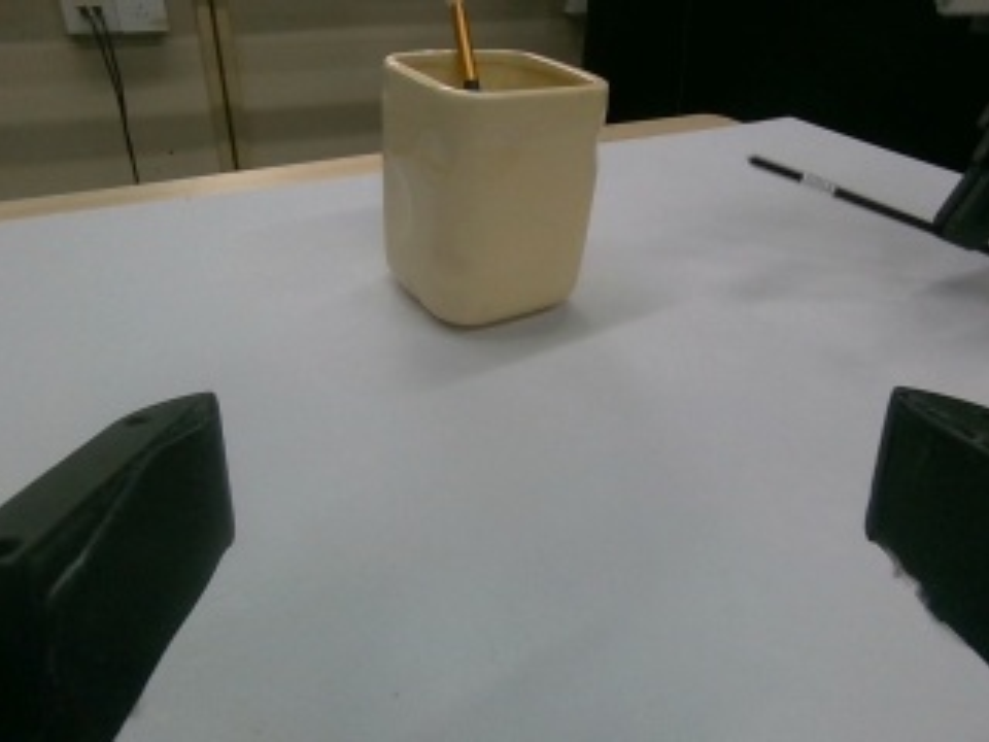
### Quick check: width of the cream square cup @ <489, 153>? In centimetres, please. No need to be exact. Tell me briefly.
The cream square cup @ <489, 153>: about 10 cm.

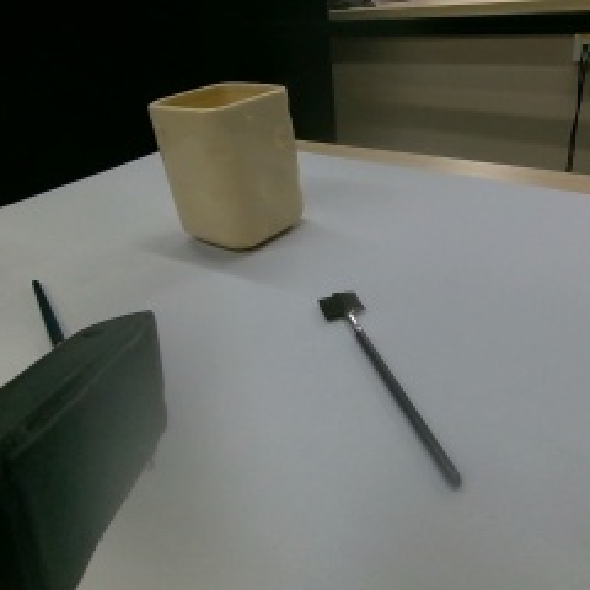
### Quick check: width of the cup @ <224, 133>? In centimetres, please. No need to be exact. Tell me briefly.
The cup @ <224, 133>: about 10 cm.

